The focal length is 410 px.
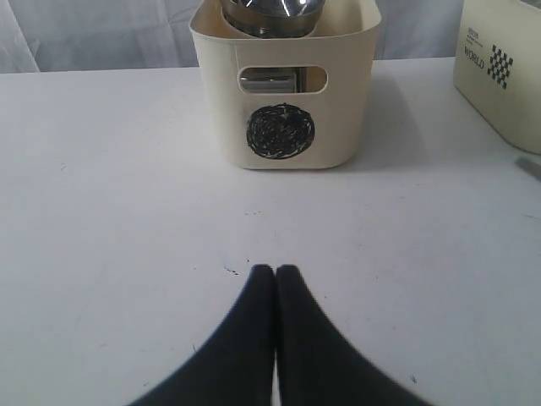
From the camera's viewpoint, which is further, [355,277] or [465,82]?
[465,82]

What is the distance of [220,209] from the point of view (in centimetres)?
39.4

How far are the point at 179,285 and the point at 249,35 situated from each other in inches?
10.93

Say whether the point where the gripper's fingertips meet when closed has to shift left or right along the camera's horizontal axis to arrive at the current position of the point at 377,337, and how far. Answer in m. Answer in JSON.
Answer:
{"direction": "right", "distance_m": 0.070}

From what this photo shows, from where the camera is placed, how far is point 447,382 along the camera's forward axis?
0.251m

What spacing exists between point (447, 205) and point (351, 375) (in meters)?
0.353

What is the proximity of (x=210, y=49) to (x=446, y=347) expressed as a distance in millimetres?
291

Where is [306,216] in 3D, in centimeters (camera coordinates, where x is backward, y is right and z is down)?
(-38.1, 3.4, 3.0)

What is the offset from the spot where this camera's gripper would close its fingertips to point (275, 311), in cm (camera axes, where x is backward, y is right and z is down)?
(2.8, 0.0, -0.4)

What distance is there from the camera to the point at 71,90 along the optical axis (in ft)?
2.105

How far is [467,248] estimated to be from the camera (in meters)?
0.342

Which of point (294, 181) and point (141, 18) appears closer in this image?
point (294, 181)

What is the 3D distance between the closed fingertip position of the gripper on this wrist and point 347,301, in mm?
197

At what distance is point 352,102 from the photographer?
0.396m

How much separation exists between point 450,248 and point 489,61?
253 mm

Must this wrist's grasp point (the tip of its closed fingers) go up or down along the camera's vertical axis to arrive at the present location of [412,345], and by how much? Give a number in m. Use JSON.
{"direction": "down", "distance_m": 0.072}

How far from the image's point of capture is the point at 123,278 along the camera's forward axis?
32.7cm

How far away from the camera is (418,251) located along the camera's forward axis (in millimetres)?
340

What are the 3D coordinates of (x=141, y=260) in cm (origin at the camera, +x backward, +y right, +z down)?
(-34.2, -10.4, 6.3)

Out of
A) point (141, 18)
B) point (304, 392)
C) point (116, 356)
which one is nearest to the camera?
point (304, 392)

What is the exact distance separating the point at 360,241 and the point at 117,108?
402mm

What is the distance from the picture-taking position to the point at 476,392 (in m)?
0.245

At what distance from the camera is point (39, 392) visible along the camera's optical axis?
255 mm

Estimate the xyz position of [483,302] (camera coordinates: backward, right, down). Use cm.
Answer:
(-29.8, 15.1, 8.4)

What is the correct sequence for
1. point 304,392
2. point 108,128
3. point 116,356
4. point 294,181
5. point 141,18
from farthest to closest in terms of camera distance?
point 141,18 → point 108,128 → point 294,181 → point 116,356 → point 304,392

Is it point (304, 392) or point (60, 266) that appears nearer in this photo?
point (304, 392)

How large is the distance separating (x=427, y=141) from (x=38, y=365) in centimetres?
42.5
